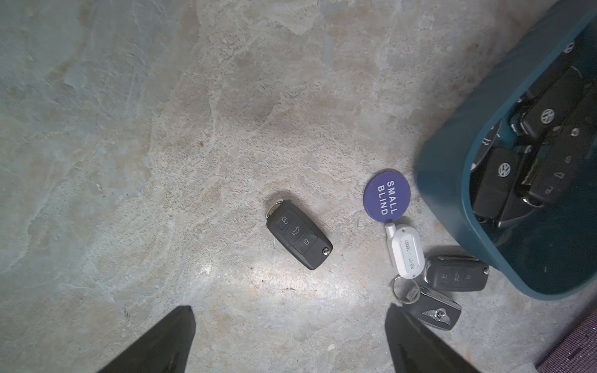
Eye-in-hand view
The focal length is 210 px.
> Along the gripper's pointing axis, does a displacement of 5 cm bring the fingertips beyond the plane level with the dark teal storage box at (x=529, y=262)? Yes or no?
no
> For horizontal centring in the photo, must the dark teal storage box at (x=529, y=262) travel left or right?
left
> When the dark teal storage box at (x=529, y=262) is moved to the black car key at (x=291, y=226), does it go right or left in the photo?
left
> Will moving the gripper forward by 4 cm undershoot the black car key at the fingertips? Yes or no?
yes
